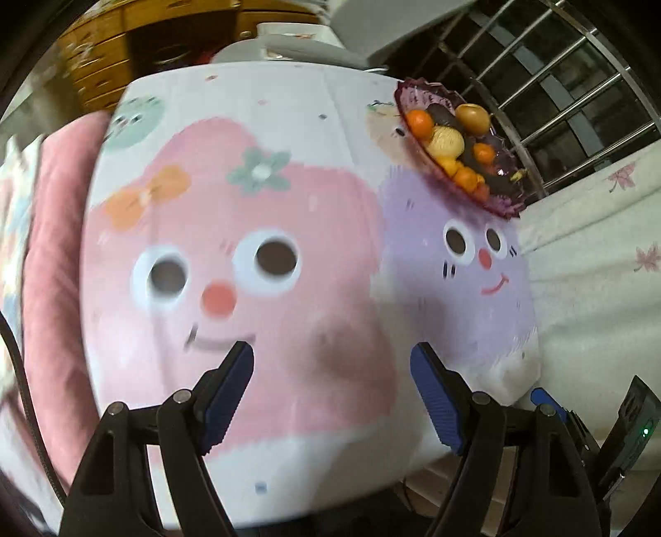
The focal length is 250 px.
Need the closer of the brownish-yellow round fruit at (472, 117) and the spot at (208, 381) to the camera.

The spot at (208, 381).

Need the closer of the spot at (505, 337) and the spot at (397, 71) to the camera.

The spot at (505, 337).

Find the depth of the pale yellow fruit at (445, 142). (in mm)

287mm.

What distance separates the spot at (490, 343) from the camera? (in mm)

316mm.

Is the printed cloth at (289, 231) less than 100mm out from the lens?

No.

